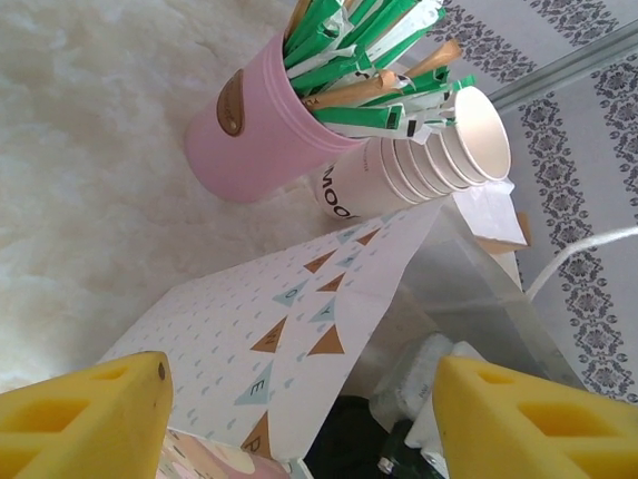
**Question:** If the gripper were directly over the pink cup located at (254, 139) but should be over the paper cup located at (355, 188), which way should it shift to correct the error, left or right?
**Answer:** right

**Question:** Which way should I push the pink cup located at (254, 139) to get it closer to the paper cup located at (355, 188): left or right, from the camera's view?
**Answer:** right

